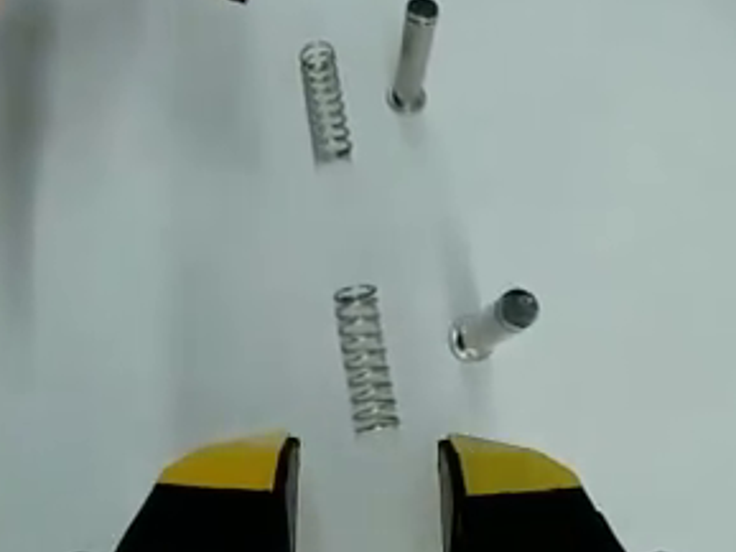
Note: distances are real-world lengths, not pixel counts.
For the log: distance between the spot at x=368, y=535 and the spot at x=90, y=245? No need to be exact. 16 cm.
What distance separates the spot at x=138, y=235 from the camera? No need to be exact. 20 cm.
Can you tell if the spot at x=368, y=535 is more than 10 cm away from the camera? Yes.
